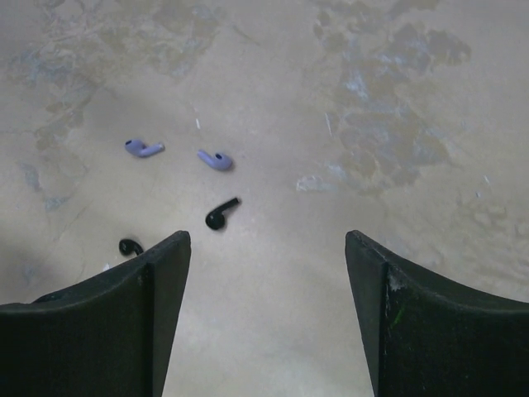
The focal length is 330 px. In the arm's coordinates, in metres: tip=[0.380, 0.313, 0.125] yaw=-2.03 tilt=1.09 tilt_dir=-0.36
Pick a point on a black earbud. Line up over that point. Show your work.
Black earbud: pixel (216, 219)
Where the gripper would land: (297, 248)
Error right in the image: about -0.063 m
Error up in the image: about 0.024 m
Image right, in the arm's axes = (cos(yaw), sin(yaw)) = (cos(-2.03), sin(-2.03)) = (-0.443, -0.896)
Image up, in the arm's axes = (-sin(yaw), cos(yaw)) = (0.896, -0.443)
Move = error right * image right + error up * image up = -0.063 * (-0.443, -0.896) + 0.024 * (0.896, -0.443) = (0.049, 0.046) m
Goal = tip + move = (0.380, 0.313) + (0.049, 0.046) = (0.429, 0.359) m
Distance to move = sqrt(0.049^2 + 0.046^2) = 0.067 m
Lined up before moving (within 0.02 m)? 0.067 >= 0.02, so no
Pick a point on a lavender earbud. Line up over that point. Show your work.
Lavender earbud: pixel (135, 146)
Where the gripper would land: (297, 248)
Error right in the image: about -0.140 m
Error up in the image: about 0.091 m
Image right, in the arm's axes = (cos(yaw), sin(yaw)) = (cos(-2.03), sin(-2.03)) = (-0.443, -0.896)
Image up, in the arm's axes = (-sin(yaw), cos(yaw)) = (0.896, -0.443)
Move = error right * image right + error up * image up = -0.140 * (-0.443, -0.896) + 0.091 * (0.896, -0.443) = (0.144, 0.085) m
Goal = tip + move = (0.380, 0.313) + (0.144, 0.085) = (0.524, 0.398) m
Distance to move = sqrt(0.144^2 + 0.085^2) = 0.167 m
Lined up before moving (within 0.02 m)? 0.167 >= 0.02, so no
